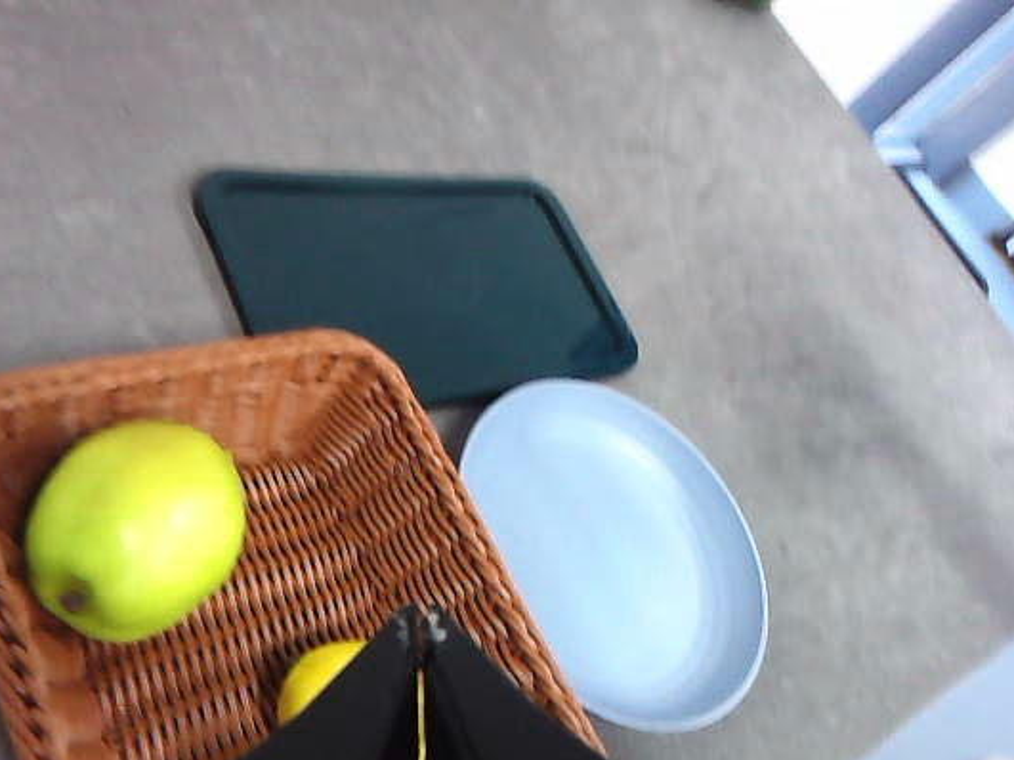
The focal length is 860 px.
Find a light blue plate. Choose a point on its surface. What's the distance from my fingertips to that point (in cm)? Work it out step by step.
Where the fingertips would meet: pixel (420, 634), depth ≈ 13.3 cm
Light blue plate: pixel (625, 543), depth ≈ 50.3 cm
Ahead = object depth − fingertip depth = 50.3 − 13.3 = 37.0 cm
Right of the fingertips ≈ 11.9 cm
Down from the fingertips ≈ 2.2 cm
Straight-line distance = √(ahead² + right² + down²) = √(37.0² + 11.9² + 2.2²) = 38.9 cm
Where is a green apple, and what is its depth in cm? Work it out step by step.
Pixel: (136, 520)
Edge pixels: (52, 611), (218, 445)
Span in pixels = √((218 − 52)² + (611 − 445)²) = 235 px
Real span ≈ 8.0 cm
Distance from the camera = focal length × real span ÷ span in pixels = 860 × 8.0 ÷ 235 = 29.3 cm
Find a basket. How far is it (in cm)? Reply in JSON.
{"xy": [365, 526], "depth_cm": 40.4}
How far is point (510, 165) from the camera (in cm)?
63.2
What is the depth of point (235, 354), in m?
0.359
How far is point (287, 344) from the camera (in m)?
0.372
